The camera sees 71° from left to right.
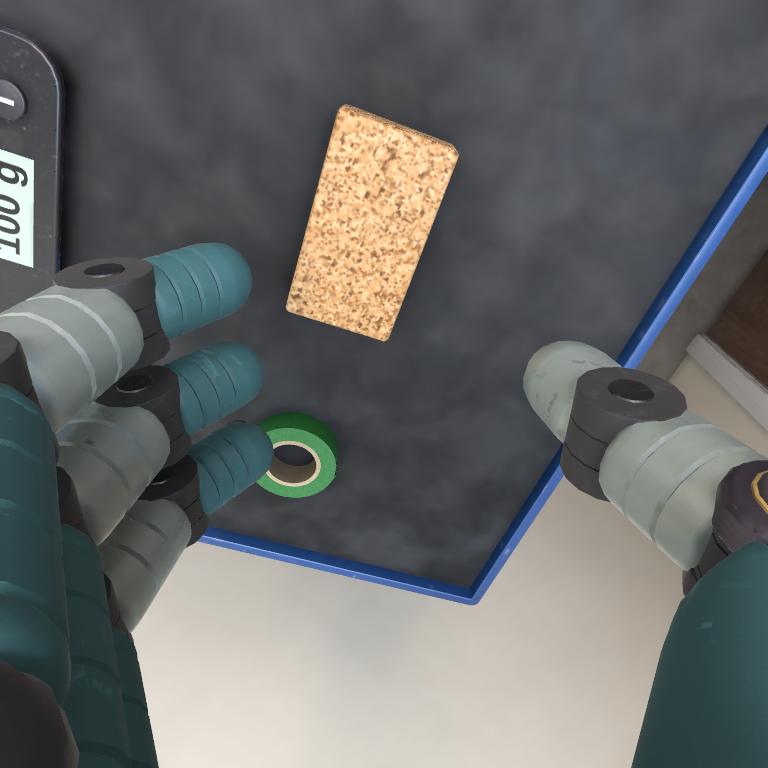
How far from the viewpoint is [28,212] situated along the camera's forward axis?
0.951 ft

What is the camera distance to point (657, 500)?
0.453 ft

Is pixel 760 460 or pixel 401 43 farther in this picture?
pixel 401 43

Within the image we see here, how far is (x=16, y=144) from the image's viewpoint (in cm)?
27.3

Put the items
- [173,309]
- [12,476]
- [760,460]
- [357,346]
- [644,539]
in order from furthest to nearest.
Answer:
[644,539], [357,346], [173,309], [760,460], [12,476]

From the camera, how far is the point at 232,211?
0.307 metres

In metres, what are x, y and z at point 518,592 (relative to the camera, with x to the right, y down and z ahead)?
(0.214, 0.331, 0.860)

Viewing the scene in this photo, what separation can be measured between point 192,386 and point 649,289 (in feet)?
0.905

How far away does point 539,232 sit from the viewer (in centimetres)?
31.1

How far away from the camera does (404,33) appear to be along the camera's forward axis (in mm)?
262

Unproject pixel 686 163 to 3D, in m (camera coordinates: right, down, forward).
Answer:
(0.163, -0.119, 0.291)

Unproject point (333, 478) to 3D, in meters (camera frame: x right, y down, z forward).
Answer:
(-0.036, 0.067, 0.383)

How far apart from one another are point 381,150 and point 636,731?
81.2 cm

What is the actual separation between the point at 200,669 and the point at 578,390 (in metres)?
0.604

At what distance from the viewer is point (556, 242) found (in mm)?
314

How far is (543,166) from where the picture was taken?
0.293 metres

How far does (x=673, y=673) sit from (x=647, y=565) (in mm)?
1074

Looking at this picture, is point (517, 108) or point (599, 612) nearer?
point (517, 108)

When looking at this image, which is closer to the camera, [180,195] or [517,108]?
[517,108]

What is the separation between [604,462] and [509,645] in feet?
2.352

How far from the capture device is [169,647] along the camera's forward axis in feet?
2.012

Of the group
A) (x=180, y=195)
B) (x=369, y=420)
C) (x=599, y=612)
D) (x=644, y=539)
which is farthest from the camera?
(x=644, y=539)

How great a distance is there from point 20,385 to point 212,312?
0.070 m
